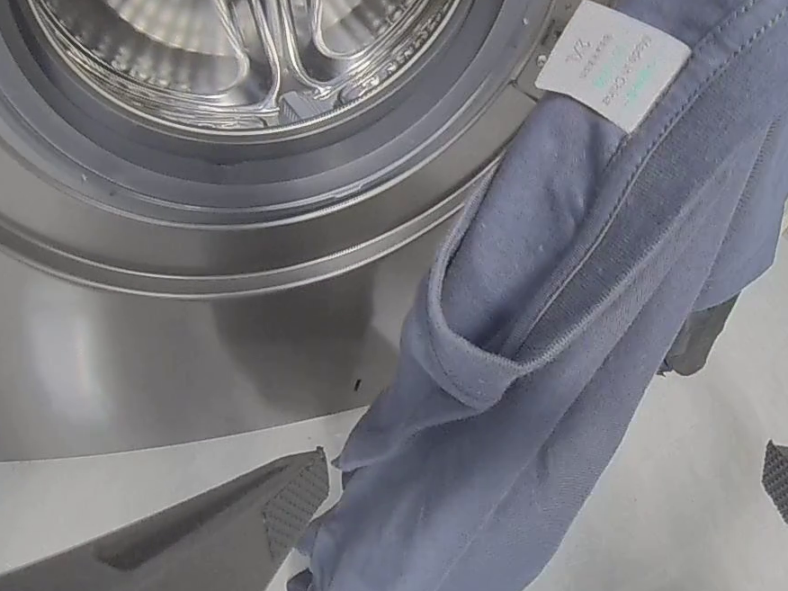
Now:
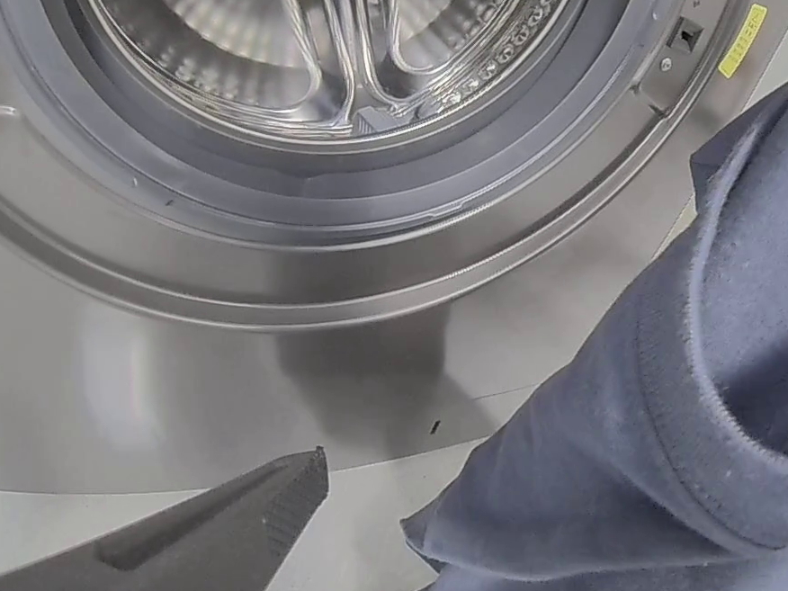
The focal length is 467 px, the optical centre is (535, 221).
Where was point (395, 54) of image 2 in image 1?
[318, 40]
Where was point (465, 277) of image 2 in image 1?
[386, 241]
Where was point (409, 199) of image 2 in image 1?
[329, 178]
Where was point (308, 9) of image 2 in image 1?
[234, 1]
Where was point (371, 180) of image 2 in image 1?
[292, 164]
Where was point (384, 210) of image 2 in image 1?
[306, 190]
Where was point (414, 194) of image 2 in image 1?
[323, 178]
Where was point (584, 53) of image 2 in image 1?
[470, 51]
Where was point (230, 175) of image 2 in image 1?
[166, 167]
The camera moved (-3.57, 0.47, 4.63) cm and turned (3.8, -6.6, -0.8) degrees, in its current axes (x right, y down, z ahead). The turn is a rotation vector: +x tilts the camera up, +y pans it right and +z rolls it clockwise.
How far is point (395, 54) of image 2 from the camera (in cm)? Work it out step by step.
Match in image 1: (318, 40)
Lens distortion: too large to triangulate
Depth ≈ 48.6 cm
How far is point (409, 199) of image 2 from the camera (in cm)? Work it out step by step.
Match in image 1: (329, 178)
Lens distortion: too large to triangulate
Depth ≈ 25.8 cm
